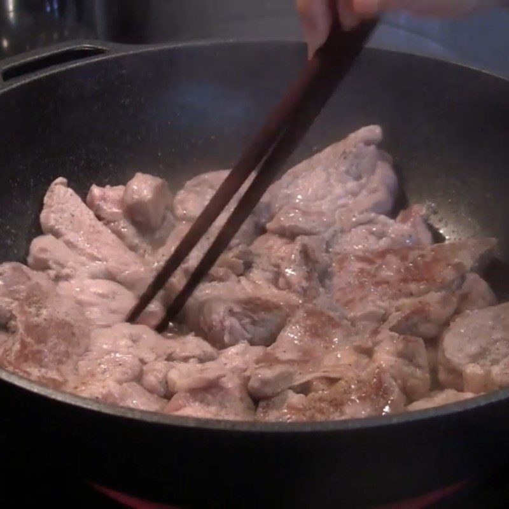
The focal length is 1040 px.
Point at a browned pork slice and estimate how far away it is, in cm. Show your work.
Position in the image: (402, 275)
Opposite edges: (331, 293), (492, 251)
Apparent size = sqrt((492 - 331)**2 + (293 - 251)**2) = 166 px
True size ~ 8.0 cm
Distance = focal length * true size / apparent size = 1040 * 8.0 / 166 = 50.1 cm
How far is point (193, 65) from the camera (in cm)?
57.9
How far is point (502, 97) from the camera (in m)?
0.542
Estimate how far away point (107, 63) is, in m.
0.561
